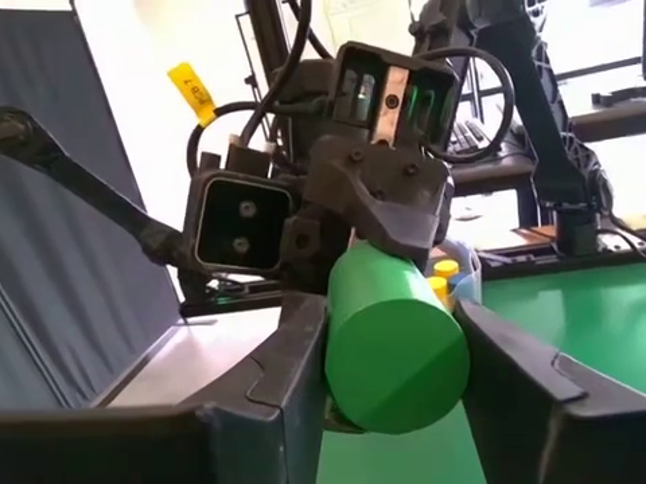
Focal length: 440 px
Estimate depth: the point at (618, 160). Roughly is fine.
roughly 110 inches

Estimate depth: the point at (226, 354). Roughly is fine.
roughly 90 inches

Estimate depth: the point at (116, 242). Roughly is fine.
roughly 94 inches

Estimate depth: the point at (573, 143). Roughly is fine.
roughly 20 inches

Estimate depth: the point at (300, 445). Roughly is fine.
roughly 3 inches

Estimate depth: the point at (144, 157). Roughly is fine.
roughly 106 inches

